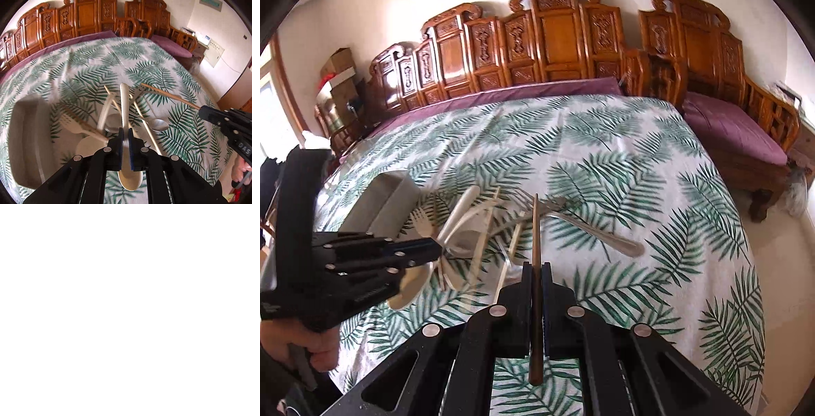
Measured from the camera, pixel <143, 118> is 20.4 centimeters away.
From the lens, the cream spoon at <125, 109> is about 12.6 centimeters away.
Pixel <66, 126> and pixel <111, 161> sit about 15.7 centimeters from each other.
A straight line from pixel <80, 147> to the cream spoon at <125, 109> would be 10.3 centimeters long.
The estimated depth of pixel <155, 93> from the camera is 25.3 centimeters.
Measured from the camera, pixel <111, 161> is 7.1 centimeters away.
